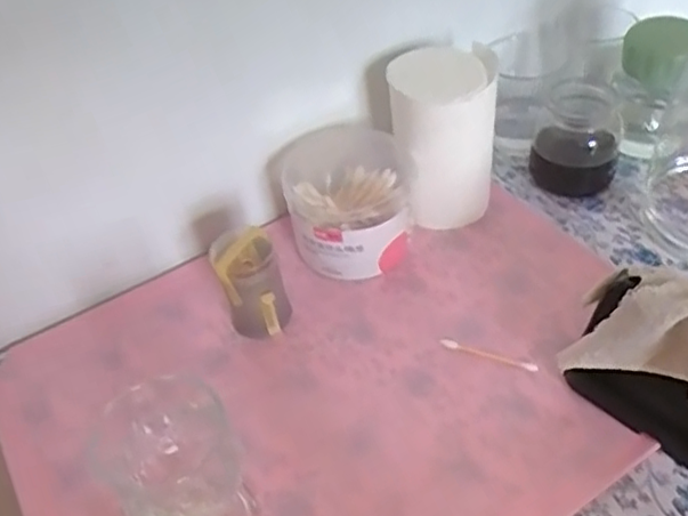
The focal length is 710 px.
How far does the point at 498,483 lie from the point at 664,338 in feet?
0.430

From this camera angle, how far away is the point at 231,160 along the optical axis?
20.48 inches

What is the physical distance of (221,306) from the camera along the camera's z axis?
54.2 cm

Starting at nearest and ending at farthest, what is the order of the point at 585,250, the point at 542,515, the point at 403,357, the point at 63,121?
the point at 63,121 < the point at 542,515 < the point at 403,357 < the point at 585,250

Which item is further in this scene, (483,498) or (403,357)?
(403,357)

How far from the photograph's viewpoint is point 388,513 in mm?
418

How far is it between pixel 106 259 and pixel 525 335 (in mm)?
326

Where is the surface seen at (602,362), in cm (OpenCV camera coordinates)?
(16.4, 6.6, 44.0)

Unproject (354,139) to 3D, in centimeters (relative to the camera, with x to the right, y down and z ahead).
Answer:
(0.8, -9.6, 57.3)

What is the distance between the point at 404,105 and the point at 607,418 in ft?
0.896

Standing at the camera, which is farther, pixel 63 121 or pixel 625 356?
pixel 625 356

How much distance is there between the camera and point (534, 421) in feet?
1.490

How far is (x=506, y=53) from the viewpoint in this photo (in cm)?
66.7

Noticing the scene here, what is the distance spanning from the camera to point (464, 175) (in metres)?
0.581

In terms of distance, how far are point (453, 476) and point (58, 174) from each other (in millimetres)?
304

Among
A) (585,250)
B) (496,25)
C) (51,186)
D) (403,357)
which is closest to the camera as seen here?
(51,186)

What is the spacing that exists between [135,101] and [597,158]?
0.396m

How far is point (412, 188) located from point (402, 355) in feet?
0.474

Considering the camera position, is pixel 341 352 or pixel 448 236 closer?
pixel 341 352

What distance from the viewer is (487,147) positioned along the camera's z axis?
578 mm

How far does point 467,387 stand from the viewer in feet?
1.577

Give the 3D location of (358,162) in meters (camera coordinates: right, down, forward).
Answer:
(0.013, -0.080, 0.590)

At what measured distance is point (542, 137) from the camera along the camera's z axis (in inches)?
24.55
